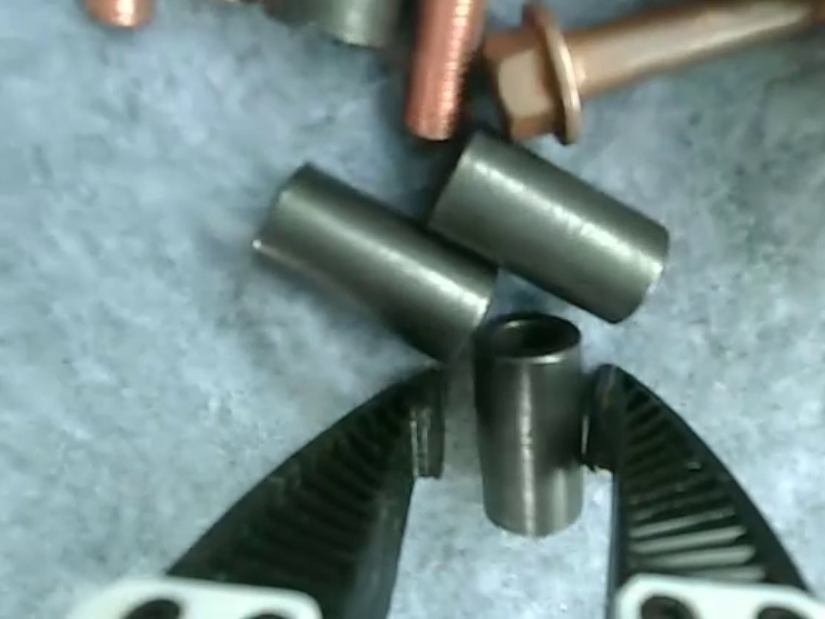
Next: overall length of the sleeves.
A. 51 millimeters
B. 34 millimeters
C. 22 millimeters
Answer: B.
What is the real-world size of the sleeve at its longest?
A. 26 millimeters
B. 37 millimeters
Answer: B.
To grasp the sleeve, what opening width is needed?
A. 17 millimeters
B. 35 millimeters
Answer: A.
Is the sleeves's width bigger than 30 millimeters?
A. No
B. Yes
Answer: A.
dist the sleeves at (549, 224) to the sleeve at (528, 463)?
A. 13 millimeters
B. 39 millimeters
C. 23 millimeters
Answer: B.
